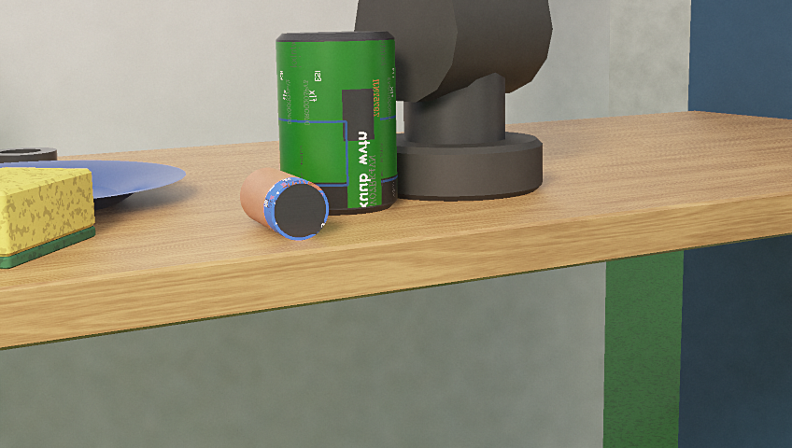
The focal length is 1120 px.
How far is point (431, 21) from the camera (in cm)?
71.2
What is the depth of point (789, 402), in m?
1.277
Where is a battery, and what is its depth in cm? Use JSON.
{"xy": [284, 203], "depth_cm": 60.2}
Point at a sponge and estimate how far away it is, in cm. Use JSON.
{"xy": [43, 212], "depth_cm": 57.8}
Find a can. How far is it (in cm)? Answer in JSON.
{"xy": [339, 116], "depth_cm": 67.0}
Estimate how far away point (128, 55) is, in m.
1.220
